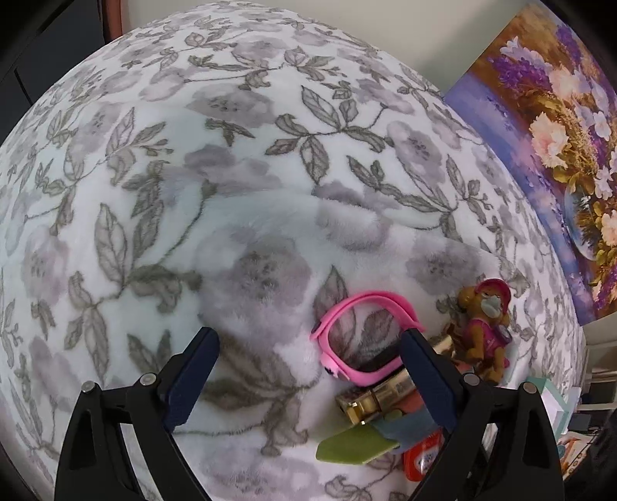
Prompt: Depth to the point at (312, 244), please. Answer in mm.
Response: 135 millimeters

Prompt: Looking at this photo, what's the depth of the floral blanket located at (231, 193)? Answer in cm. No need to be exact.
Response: 13 centimeters

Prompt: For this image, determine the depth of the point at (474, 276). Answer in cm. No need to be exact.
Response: 16 centimeters

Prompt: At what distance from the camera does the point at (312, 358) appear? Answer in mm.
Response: 123 millimeters

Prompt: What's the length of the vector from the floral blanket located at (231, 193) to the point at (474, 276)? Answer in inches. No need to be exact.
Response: 8 inches

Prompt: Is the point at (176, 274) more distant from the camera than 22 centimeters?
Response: No

